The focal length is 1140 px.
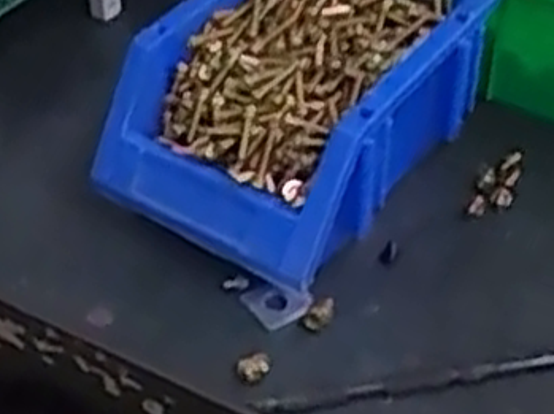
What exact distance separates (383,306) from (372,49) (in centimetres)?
10.4

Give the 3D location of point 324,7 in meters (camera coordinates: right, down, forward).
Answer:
(0.020, -0.085, 0.485)

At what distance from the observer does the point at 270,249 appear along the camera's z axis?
42.3 centimetres

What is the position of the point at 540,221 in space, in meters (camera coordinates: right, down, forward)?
(0.110, 0.006, 0.481)

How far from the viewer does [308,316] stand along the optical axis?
43.3 cm

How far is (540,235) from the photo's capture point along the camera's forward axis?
47.6 cm

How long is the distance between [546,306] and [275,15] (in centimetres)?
16.2

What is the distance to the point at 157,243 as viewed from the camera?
0.460 m

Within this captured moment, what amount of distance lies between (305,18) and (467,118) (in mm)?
87

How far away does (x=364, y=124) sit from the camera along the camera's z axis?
1.359 feet

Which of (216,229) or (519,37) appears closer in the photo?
(216,229)

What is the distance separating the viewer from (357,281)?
45.5 centimetres

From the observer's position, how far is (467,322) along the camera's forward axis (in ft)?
1.441

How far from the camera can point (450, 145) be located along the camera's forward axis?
50.3 centimetres

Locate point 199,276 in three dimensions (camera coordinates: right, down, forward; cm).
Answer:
(-3.1, 2.8, 45.1)

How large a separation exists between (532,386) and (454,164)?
12.2 centimetres

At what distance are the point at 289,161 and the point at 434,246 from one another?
0.080 m

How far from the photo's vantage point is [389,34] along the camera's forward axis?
1.554ft

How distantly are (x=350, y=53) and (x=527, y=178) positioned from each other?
97 millimetres
